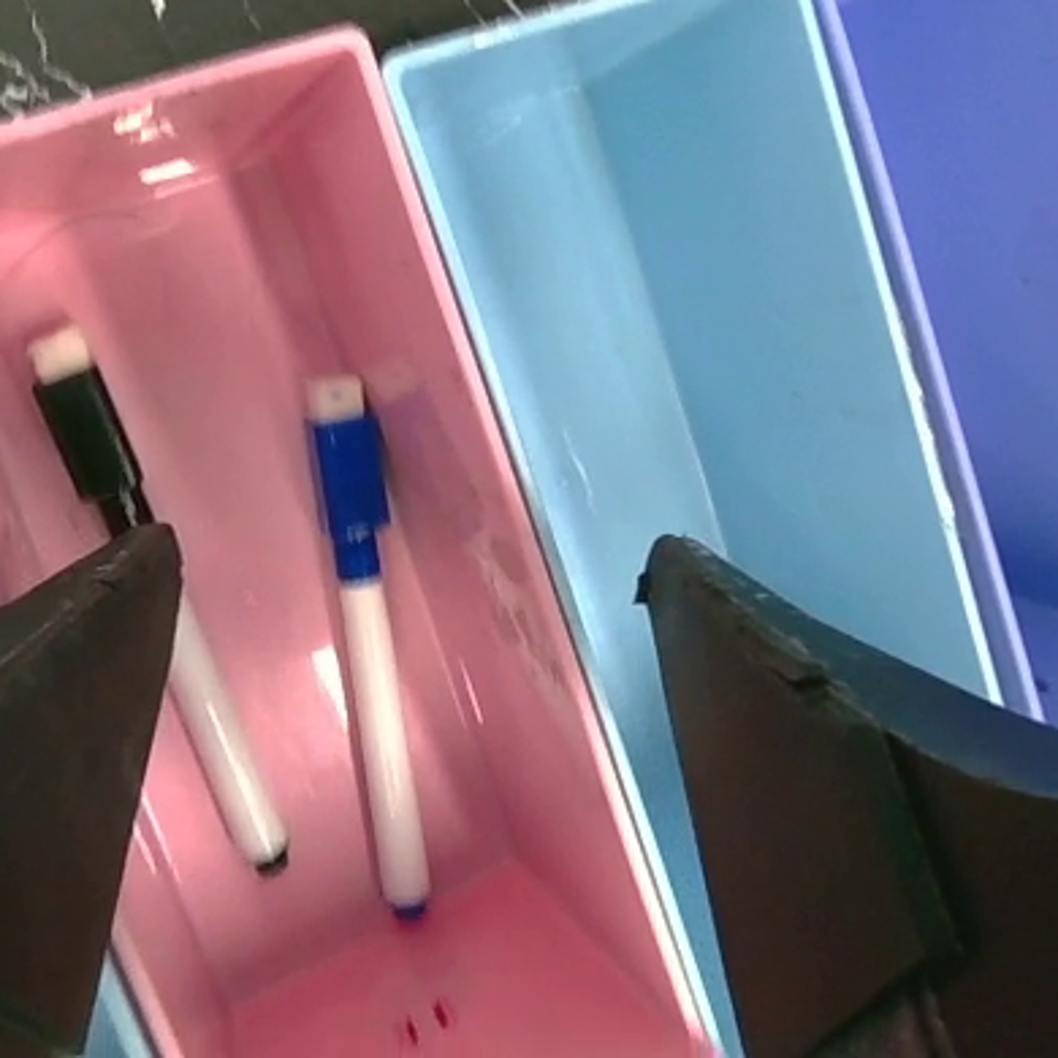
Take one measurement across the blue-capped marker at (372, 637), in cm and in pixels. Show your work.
Real span ~ 11.1 cm
Endpoints: (337, 379), (410, 914)
Span in the image = sqrt((410 - 337)**2 + (914 - 379)**2) = 540 px
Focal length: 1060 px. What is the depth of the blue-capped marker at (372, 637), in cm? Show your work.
Distance = focal length * real span / span in the image = 1060 * 11.1 / 540 = 21.8 cm
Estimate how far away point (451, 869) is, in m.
0.222
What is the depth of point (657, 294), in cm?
23.3
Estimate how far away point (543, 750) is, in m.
0.179
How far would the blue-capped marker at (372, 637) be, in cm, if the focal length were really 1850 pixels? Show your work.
Distance = focal length * real span / span in the image = 1850 * 11.1 / 540 = 38.0 cm
